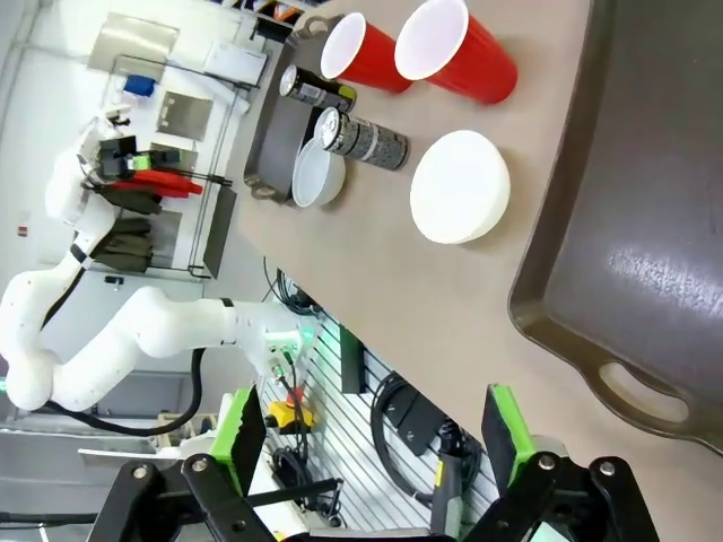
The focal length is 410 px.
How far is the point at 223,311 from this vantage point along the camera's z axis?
867 millimetres

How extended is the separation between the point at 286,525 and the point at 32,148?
4330 mm

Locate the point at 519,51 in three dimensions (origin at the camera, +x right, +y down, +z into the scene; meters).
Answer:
(0.167, -0.251, 0.382)

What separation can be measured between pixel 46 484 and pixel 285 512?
10.357 ft

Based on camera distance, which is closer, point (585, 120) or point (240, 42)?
point (585, 120)

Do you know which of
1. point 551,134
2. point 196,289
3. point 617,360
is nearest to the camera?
point 617,360

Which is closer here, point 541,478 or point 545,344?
point 541,478

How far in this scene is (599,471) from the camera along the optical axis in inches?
3.28

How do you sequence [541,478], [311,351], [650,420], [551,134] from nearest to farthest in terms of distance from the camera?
[541,478]
[650,420]
[551,134]
[311,351]

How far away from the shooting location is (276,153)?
0.836 metres

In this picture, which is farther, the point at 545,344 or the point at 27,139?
the point at 27,139

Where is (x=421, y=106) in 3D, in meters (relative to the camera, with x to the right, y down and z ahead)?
(0.072, -0.226, 0.500)

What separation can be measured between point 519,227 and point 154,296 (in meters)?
0.699

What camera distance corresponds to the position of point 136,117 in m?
3.523

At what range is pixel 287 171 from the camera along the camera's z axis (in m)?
0.777

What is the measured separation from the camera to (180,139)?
386.1 centimetres

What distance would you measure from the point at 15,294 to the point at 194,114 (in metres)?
3.887

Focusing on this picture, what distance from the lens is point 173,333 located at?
755 mm

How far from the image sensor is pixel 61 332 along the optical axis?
12.851 ft

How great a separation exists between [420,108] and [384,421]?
0.520 metres

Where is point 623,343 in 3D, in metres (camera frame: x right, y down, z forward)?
(0.203, 0.051, 0.280)

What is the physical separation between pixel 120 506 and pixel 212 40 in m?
4.569

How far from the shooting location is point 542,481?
0.082m
